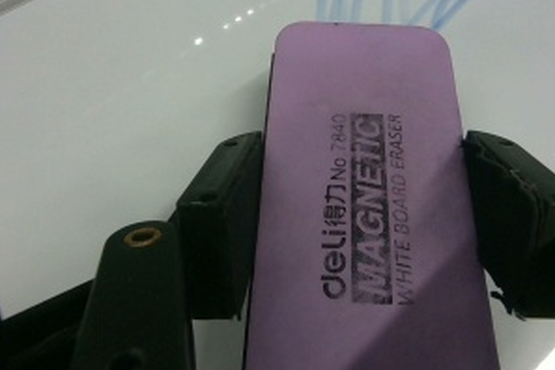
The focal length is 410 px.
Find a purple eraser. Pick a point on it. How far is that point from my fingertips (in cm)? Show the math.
Where the fingertips would meet: at (359, 176), depth ≈ 11.4 cm
Purple eraser: at (370, 303), depth ≈ 7.6 cm
Ahead = object depth − fingertip depth = 7.6 − 11.4 = -3.8 cm
Right of the fingertips ≈ -0.1 cm
Down from the fingertips ≈ 2.1 cm
Straight-line distance = √(ahead² + right² + down²) = √((-3.8)² + (-0.1)² + 2.1²) = 4.3 cm
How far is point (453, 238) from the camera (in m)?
0.082
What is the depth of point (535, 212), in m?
0.067
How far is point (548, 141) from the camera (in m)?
0.137
